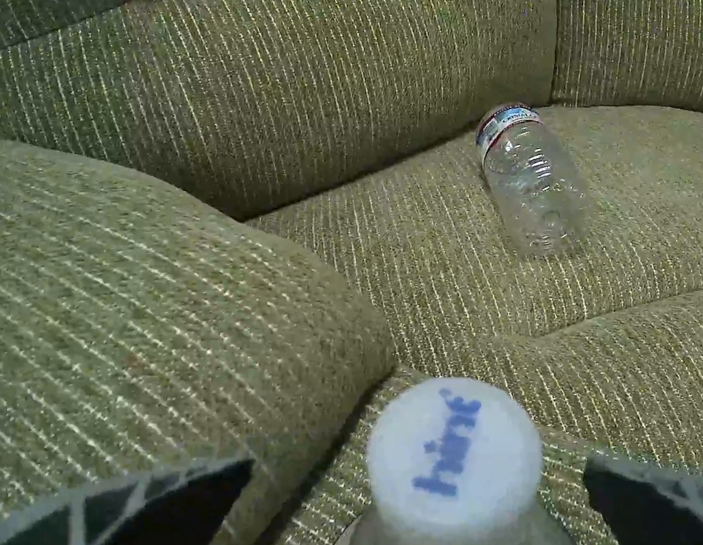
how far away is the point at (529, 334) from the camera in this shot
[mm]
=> roughly 351 millimetres
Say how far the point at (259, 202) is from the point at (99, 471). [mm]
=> roughly 376 millimetres
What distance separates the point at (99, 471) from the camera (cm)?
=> roughly 15 centimetres
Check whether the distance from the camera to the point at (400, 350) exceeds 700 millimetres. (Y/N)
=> N
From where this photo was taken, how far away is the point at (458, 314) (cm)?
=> roughly 36 centimetres
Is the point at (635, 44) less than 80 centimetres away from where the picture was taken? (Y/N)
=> Y
